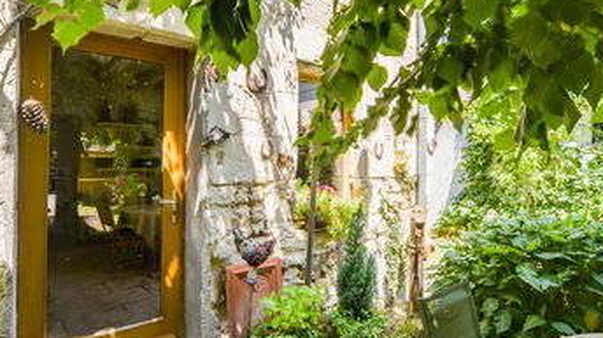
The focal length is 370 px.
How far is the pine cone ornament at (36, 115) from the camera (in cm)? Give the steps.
Endpoints: (34, 99), (34, 132)
True size ≈ 17.5 cm
Size in the image = 132 − 99 = 33 px
Distance = focal length × true size ÷ size in the image = 370 × 17.5 ÷ 33 = 196.2 cm
